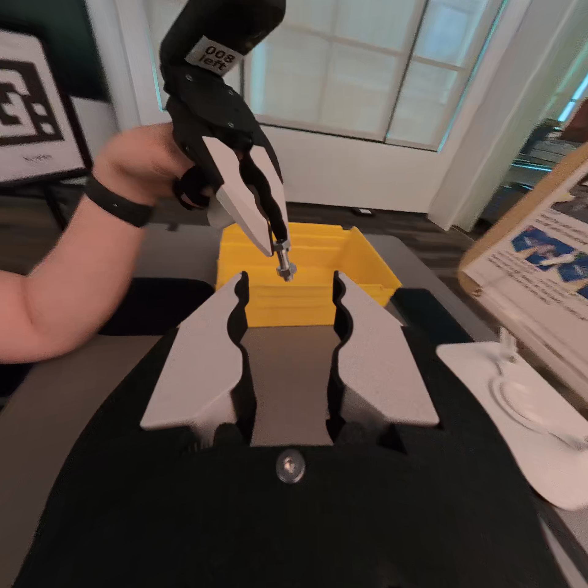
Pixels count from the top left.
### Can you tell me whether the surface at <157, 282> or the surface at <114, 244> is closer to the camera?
It's the surface at <114, 244>.

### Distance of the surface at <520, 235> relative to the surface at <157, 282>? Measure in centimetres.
I'd say 56.1 centimetres.

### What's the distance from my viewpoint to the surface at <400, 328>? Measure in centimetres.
Approximately 9.1 centimetres.

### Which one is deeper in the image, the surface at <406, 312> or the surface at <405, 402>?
The farther one is the surface at <406, 312>.

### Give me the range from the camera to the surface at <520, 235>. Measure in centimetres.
It's 32.6 centimetres away.

